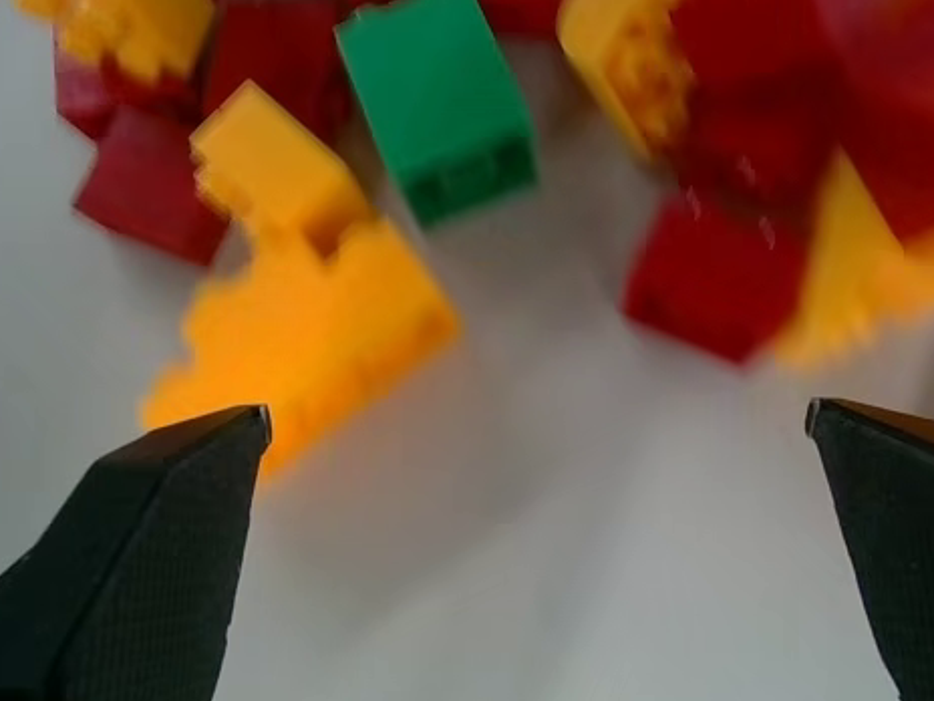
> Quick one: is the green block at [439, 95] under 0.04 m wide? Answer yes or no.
yes
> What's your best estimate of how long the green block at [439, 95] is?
1.7 in
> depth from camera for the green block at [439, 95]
5.9 in
